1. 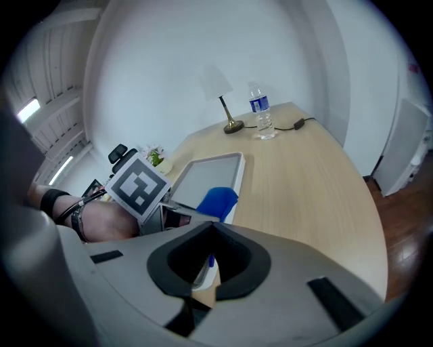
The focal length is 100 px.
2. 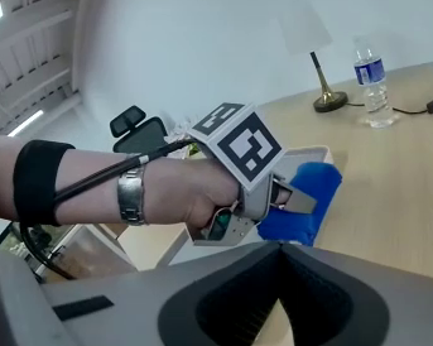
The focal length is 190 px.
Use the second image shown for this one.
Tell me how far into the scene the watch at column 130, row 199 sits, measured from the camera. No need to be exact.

about 195mm

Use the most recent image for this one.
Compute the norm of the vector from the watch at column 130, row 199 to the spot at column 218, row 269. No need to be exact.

about 141mm

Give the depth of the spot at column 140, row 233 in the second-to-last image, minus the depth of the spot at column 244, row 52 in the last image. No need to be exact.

-836mm

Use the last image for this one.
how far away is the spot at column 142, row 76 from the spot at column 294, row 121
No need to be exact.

about 1721mm

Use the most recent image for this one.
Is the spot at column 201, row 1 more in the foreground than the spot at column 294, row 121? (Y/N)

N

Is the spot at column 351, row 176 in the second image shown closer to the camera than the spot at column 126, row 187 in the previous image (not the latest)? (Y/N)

N

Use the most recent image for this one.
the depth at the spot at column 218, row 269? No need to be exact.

about 82mm

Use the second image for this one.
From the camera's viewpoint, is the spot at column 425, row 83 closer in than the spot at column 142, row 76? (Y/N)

Y

